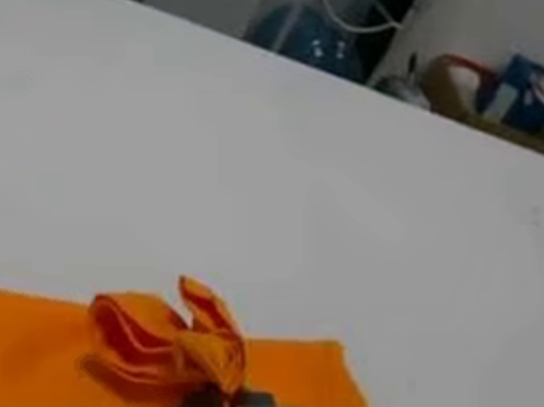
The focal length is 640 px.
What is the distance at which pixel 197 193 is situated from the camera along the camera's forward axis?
0.449m

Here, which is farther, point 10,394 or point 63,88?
point 63,88

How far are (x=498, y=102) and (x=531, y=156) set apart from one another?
1.689m

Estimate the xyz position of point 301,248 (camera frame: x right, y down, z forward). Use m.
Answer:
(0.019, 0.032, 0.461)

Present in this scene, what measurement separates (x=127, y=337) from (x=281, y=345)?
110mm

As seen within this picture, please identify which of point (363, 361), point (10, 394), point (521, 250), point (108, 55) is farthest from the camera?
point (521, 250)

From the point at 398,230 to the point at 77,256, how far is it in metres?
0.281

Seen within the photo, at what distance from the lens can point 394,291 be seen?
47.8cm

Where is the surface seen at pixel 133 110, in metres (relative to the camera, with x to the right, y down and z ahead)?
(-0.106, -0.070, 0.482)

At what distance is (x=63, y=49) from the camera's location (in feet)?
1.621

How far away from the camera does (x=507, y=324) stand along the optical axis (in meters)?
0.517

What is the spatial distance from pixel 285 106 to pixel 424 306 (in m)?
0.224

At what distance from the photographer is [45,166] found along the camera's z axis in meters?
0.395

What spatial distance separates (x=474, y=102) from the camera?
2.319 meters

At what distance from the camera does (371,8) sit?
6.914ft

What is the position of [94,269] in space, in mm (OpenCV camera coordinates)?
(-102, 38, 356)

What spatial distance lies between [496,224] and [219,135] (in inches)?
11.21

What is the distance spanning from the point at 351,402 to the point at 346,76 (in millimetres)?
1637

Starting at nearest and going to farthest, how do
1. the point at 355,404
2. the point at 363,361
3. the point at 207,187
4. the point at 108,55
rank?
the point at 355,404, the point at 363,361, the point at 207,187, the point at 108,55

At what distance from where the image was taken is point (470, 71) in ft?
7.848

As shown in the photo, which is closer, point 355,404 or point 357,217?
point 355,404

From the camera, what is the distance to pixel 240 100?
567 millimetres

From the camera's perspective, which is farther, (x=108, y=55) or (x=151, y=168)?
(x=108, y=55)
